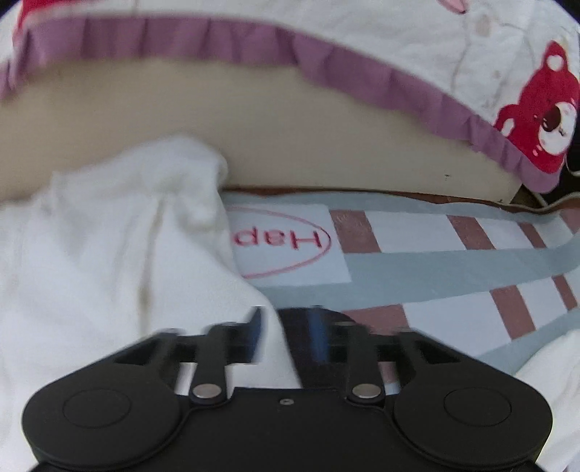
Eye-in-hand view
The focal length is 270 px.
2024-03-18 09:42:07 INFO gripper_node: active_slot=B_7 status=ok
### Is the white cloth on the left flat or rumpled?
rumpled

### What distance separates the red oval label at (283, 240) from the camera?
About 26.5 centimetres.

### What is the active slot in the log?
The active slot is B_7.

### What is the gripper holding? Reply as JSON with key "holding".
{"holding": null}

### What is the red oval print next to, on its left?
a white cloth

